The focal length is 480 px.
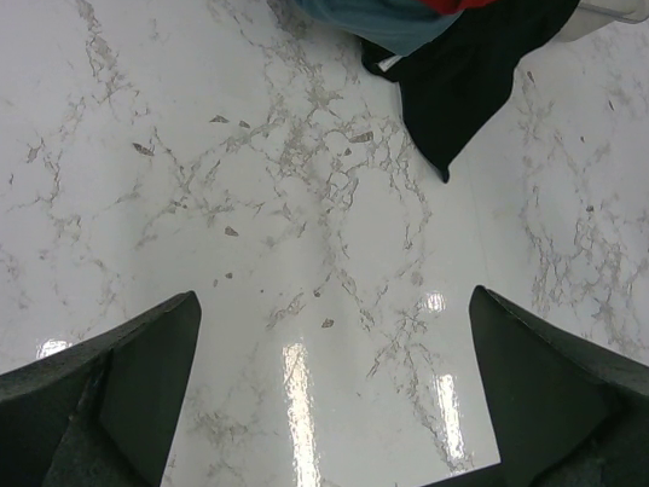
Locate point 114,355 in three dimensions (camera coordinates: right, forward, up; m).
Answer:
(-0.042, 0.095, -0.022)

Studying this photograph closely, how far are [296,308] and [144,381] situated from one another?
0.265m

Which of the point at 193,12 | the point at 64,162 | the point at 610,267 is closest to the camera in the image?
the point at 64,162

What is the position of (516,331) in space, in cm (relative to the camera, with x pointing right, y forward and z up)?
(4.5, 11.0, -2.1)

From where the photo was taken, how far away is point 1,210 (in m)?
0.312

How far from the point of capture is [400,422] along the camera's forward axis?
38.4 centimetres

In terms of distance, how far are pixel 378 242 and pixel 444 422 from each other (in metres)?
0.163

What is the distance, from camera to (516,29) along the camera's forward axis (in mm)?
383

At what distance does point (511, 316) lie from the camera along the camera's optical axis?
11.6 centimetres

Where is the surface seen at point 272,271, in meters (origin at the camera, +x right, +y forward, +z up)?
(-0.040, 0.370, -0.022)

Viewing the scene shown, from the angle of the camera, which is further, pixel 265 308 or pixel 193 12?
pixel 193 12

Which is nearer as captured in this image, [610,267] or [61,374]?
[61,374]

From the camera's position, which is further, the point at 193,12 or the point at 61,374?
the point at 193,12

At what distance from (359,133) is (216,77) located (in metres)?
0.130

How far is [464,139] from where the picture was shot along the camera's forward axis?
455 mm

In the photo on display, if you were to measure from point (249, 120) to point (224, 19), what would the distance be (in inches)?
3.58

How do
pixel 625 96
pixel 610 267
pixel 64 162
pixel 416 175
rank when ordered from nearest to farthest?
1. pixel 64 162
2. pixel 416 175
3. pixel 610 267
4. pixel 625 96

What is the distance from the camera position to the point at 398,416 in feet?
1.261

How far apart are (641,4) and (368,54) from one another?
30.6cm

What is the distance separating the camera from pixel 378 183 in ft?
1.382

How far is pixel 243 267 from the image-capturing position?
362 millimetres

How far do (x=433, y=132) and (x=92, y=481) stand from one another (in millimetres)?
410

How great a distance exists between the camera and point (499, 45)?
403 millimetres
